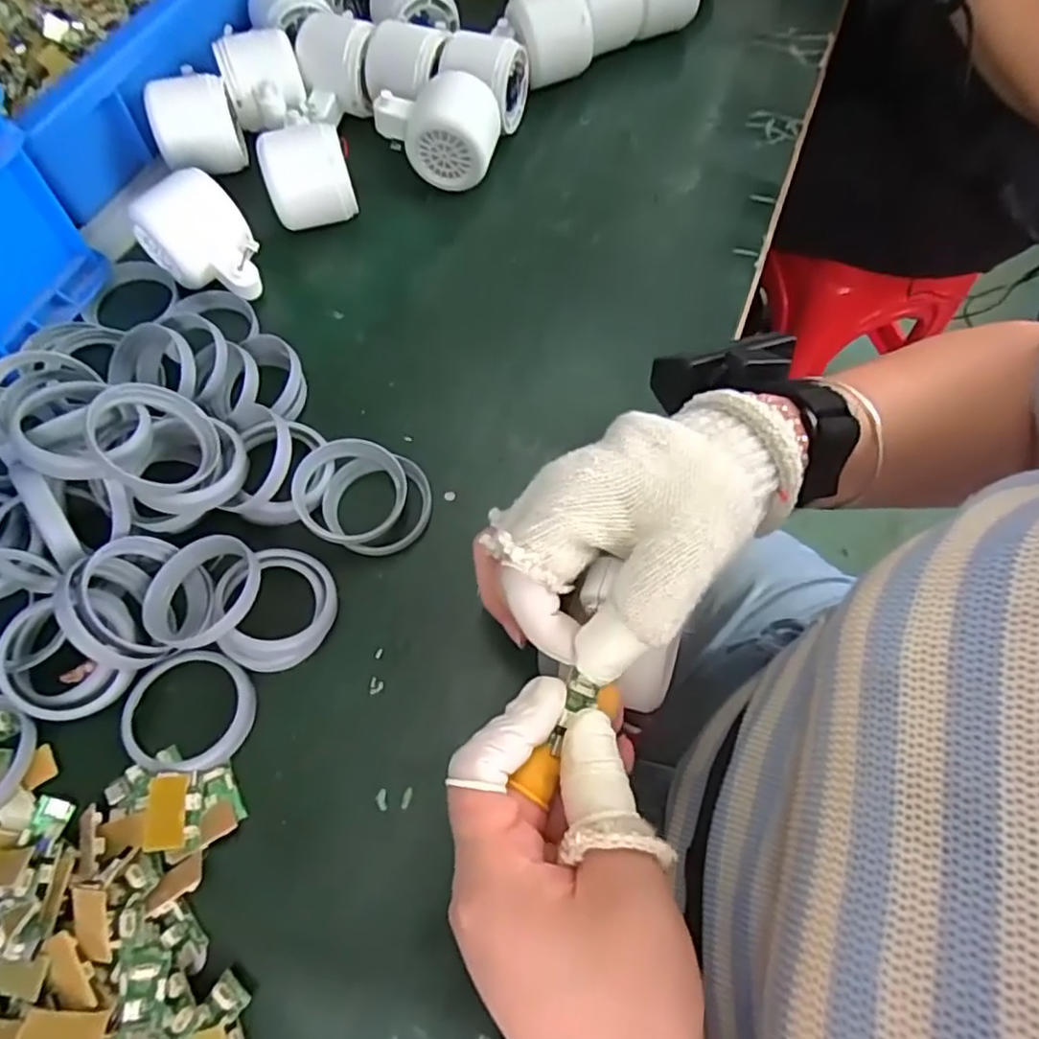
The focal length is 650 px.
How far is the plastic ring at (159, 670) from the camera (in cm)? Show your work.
Edge pixels: (122, 711), (256, 711)
Real size: about 6.5 cm
Apparent size = 256 - 122 = 134 px
Depth = focal length * real size / apparent size = 650 * 6.5 / 134 = 31.5 cm
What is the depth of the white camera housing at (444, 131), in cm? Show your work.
Edge pixels: (374, 126), (501, 126)
Real size: about 8.7 cm
Apparent size = 501 - 374 = 127 px
Depth = focal length * real size / apparent size = 650 * 8.7 / 127 = 44.5 cm
